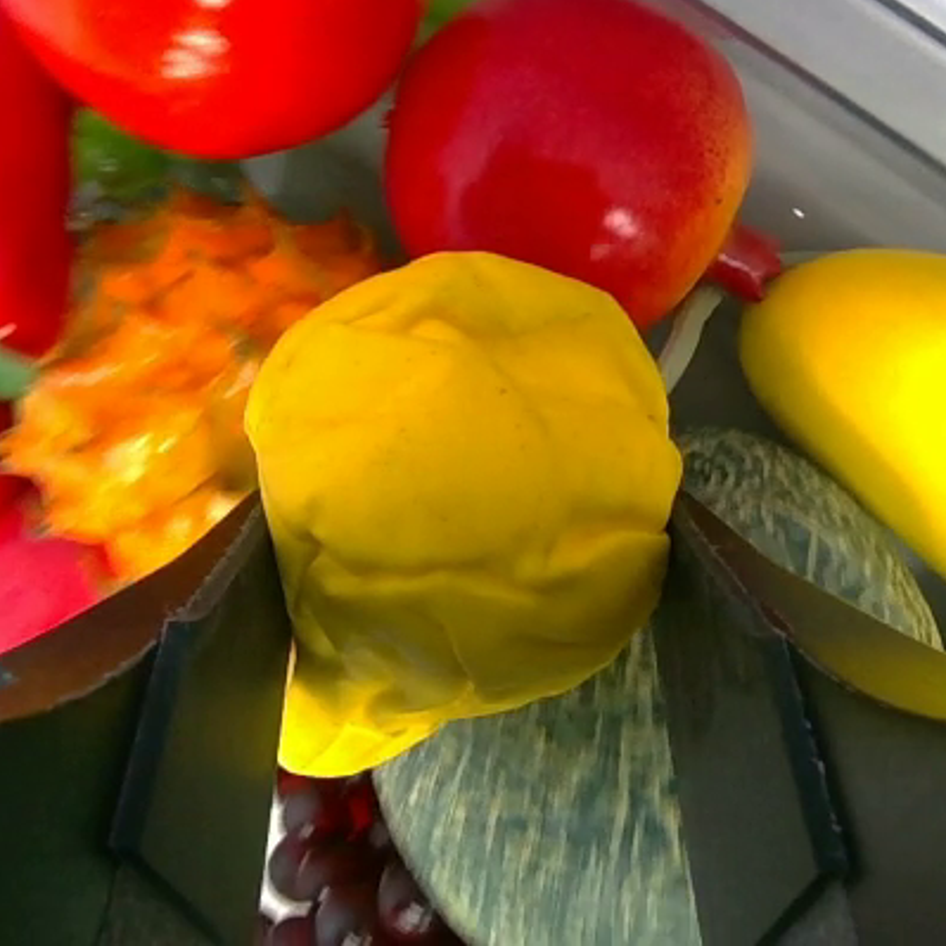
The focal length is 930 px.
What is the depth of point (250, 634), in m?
0.108
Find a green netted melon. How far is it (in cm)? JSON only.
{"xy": [532, 816], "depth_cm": 15.3}
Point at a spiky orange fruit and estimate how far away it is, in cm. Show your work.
Position in the image: (131, 442)
Edges: (71, 536), (261, 202)
Apparent size = sqrt((261 - 71)**2 + (536 - 202)**2) = 384 px
Real size ~ 8.3 cm
Distance from the camera = focal length * real size / apparent size = 930 * 8.3 / 384 = 20.1 cm
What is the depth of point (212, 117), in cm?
17.4
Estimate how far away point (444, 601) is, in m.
0.114
